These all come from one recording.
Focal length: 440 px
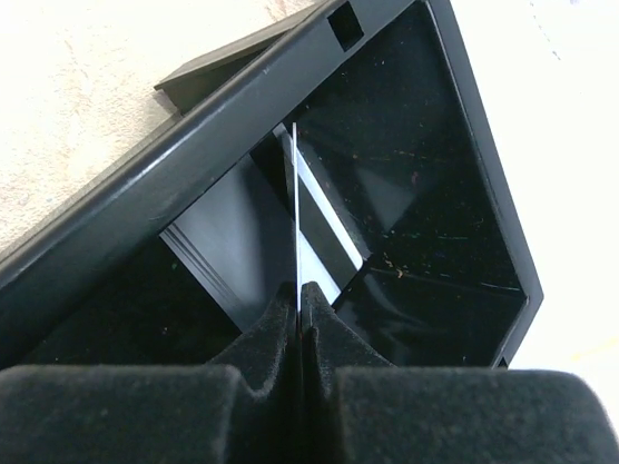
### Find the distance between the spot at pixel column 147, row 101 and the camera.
0.135 m

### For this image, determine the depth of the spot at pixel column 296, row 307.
0.116 m

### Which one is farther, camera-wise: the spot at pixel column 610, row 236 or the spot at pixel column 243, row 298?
the spot at pixel column 610, row 236

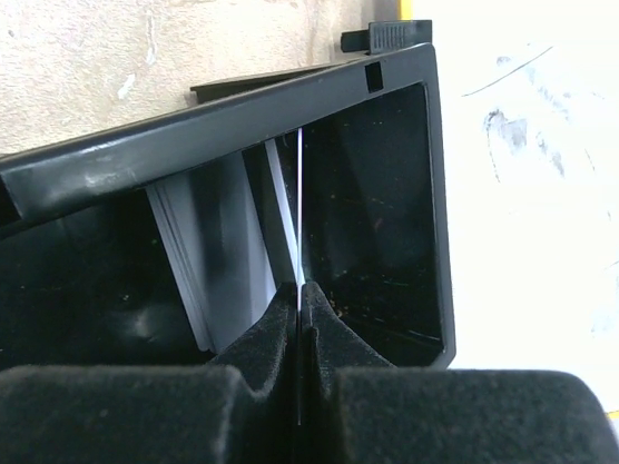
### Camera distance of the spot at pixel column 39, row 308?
0.124 m

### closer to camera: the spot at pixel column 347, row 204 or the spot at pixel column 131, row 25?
the spot at pixel column 131, row 25

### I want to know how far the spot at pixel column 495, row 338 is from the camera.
0.268 m

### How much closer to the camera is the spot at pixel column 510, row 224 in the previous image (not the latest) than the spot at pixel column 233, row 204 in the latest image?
0.031 m

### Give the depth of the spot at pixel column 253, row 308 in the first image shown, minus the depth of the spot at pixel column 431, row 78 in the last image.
0.023 m

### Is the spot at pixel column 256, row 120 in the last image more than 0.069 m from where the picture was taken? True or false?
true

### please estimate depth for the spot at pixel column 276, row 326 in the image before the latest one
0.100 m

